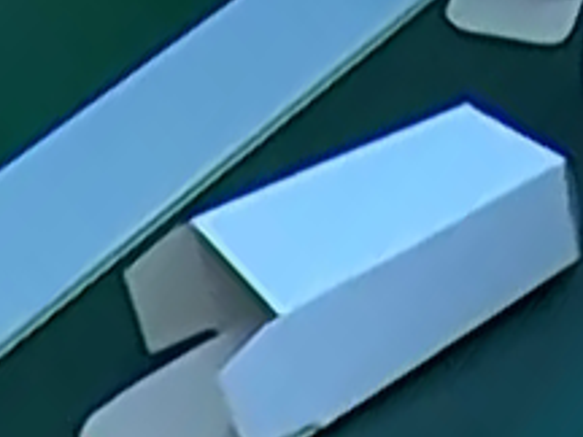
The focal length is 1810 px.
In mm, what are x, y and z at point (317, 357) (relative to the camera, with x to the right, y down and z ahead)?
(7, 39, 508)

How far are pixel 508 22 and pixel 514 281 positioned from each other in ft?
0.404

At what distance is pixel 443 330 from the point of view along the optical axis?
1.630ft

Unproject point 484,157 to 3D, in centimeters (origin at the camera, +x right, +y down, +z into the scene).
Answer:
(5.1, -1.6, 47.3)

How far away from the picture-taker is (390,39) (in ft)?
1.902

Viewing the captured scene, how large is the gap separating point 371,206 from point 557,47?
13.3 centimetres

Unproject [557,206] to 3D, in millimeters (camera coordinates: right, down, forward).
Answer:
(69, -3, 467)

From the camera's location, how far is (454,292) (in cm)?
49.1

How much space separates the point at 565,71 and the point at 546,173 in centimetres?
10.7

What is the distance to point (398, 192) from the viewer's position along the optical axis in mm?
471

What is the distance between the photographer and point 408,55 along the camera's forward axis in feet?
1.891

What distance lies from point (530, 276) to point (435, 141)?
0.044 metres

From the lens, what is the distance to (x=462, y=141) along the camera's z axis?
1.578 ft

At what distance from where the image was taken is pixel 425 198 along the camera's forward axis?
467 mm

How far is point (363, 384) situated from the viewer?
0.508m

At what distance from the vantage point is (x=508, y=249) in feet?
1.572
